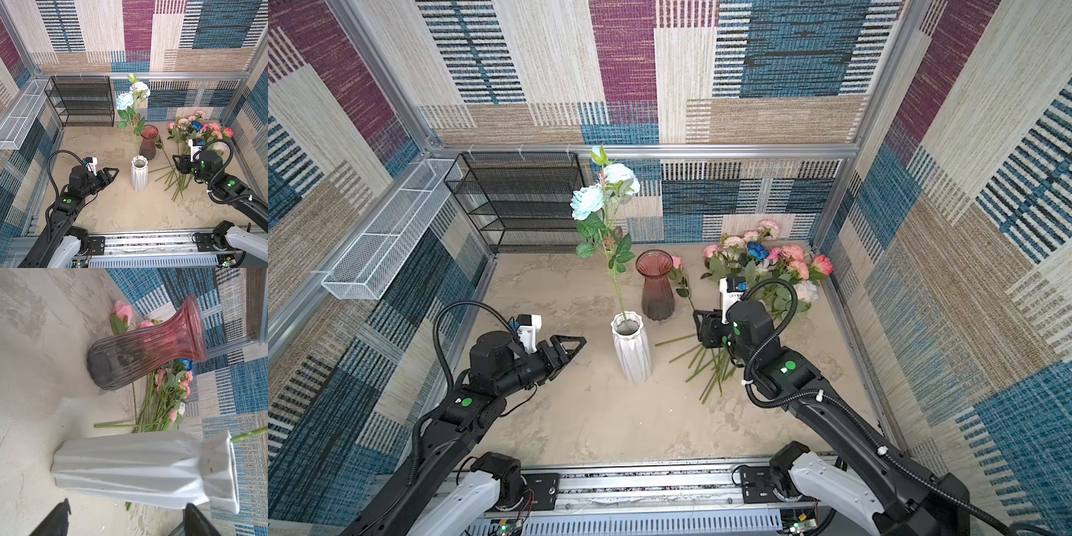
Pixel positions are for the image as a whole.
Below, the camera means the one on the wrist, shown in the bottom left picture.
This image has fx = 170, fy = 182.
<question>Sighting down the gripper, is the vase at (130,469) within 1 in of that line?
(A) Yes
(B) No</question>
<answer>(B) No</answer>
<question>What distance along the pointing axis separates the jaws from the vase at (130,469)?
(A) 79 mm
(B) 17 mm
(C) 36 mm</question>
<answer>(A) 79 mm</answer>
